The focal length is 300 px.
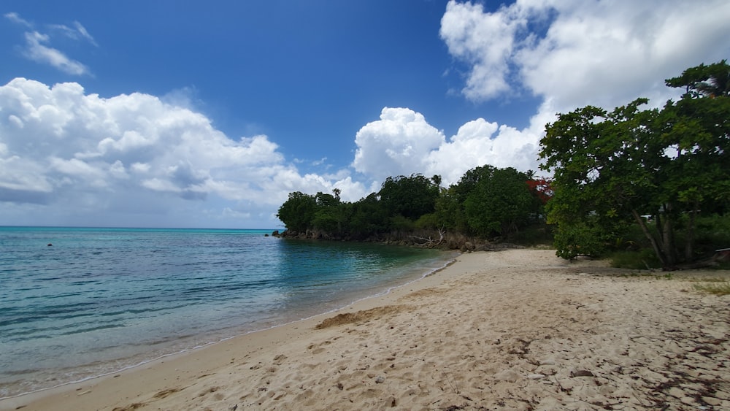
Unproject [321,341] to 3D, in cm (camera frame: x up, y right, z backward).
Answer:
(-327, -105, -721)

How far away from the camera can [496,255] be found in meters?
32.1

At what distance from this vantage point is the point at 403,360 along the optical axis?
5246 mm

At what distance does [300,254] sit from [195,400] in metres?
37.2

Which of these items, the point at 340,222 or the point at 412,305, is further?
the point at 340,222

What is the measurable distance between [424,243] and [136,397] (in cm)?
5359

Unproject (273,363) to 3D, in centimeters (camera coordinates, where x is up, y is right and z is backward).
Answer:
(-314, -182, -594)

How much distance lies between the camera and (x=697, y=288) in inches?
341

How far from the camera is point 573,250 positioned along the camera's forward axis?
2050cm

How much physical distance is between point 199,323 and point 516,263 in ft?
69.7

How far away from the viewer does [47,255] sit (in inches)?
1340

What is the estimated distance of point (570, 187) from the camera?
570 inches

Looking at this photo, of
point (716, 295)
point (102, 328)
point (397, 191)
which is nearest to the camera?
point (716, 295)

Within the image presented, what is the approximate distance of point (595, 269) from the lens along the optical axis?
15859mm

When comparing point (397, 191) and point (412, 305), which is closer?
point (412, 305)

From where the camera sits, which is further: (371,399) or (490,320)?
(490,320)

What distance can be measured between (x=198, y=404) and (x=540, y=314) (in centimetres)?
732

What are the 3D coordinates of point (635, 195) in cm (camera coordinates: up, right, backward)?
(45, 1200, -1328)

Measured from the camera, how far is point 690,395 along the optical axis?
11.7 feet

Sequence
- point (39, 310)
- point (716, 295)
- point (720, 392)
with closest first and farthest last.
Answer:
point (720, 392)
point (716, 295)
point (39, 310)

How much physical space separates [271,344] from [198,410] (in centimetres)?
373

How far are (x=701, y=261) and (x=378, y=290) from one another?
48.4 ft

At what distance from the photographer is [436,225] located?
5669 centimetres
